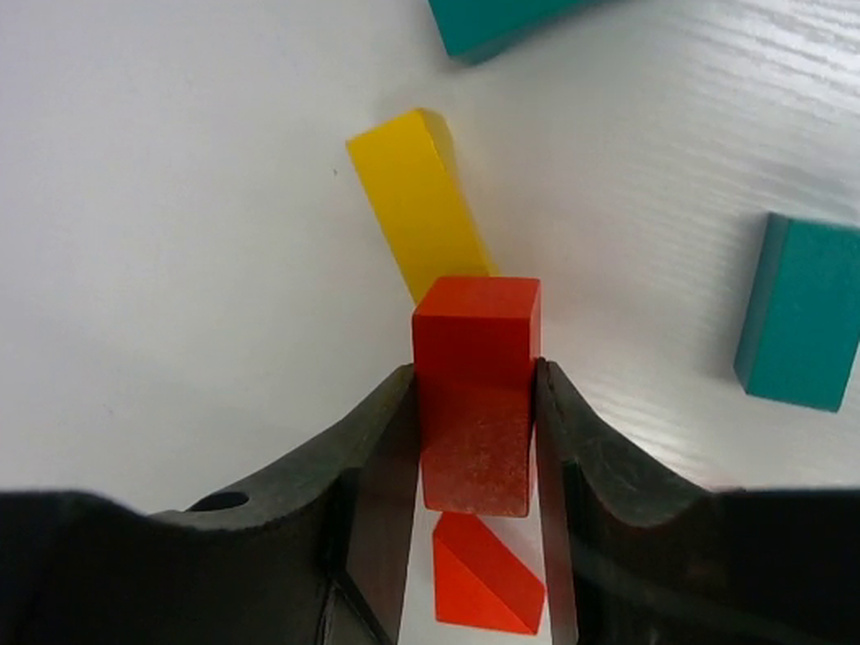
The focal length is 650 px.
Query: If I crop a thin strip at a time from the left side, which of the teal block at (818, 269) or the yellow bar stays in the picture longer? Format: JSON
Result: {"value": "the teal block"}
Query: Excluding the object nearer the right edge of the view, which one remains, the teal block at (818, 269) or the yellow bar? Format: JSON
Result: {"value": "the yellow bar"}
